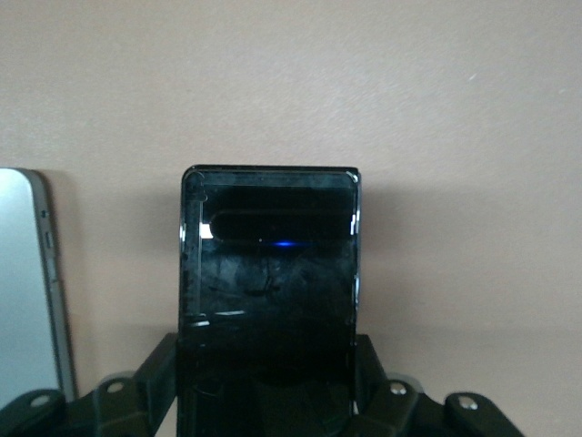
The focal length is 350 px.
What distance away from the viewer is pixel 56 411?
10.0cm

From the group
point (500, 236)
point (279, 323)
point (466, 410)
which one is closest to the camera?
point (466, 410)

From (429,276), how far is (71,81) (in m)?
0.18

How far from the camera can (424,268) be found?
6.13 inches

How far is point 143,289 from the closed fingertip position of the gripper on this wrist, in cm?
6.7

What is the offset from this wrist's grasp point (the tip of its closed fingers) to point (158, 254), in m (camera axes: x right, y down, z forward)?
(-0.052, -0.044, 0.001)

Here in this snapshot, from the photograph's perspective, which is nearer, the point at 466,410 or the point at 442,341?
the point at 466,410

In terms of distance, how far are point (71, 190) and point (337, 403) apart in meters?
0.15

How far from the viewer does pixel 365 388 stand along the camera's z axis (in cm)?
11.8

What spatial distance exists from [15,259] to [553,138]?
244 mm

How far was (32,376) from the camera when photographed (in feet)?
0.56

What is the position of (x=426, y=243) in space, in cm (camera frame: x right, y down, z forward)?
(5.8, 1.0, 15.4)

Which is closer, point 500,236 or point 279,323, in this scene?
point 279,323

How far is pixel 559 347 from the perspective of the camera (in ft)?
0.51

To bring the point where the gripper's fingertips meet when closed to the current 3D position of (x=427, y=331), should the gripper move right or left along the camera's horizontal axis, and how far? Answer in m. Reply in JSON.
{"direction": "right", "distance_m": 0.072}

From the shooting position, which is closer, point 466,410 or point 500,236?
point 466,410

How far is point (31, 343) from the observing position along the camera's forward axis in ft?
0.55

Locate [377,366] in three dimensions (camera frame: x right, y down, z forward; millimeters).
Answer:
(30, 52, 124)

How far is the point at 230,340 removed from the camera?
0.418 ft

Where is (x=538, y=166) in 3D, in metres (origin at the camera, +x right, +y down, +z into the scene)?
(0.103, -0.022, 0.146)

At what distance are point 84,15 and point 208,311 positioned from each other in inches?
5.47

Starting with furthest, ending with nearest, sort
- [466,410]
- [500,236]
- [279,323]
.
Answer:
[500,236]
[279,323]
[466,410]

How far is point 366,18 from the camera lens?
0.470 ft

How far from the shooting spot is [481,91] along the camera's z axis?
0.471 ft

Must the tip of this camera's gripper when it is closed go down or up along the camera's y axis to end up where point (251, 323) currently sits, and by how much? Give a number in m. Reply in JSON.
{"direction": "up", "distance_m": 0.022}

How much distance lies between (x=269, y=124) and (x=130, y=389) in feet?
0.37

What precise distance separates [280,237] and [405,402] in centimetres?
6.5
